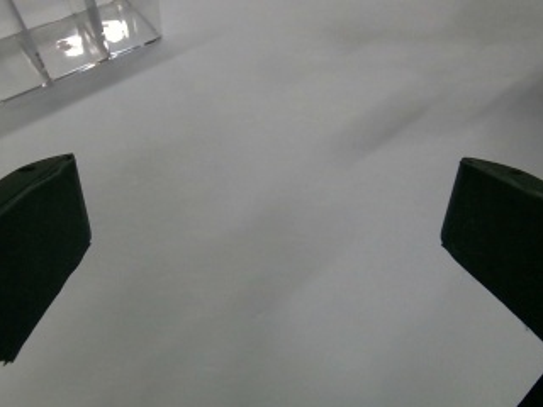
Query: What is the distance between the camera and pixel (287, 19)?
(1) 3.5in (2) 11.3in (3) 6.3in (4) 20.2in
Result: 2
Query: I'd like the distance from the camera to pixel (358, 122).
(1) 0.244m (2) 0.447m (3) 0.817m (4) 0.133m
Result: 1
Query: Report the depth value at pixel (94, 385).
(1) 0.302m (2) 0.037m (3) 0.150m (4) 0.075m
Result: 3
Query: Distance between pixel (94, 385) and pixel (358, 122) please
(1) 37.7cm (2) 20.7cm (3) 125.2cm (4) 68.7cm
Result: 2
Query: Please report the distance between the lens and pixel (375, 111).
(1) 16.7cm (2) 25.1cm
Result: 2
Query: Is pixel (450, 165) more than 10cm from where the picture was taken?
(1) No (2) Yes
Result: 2
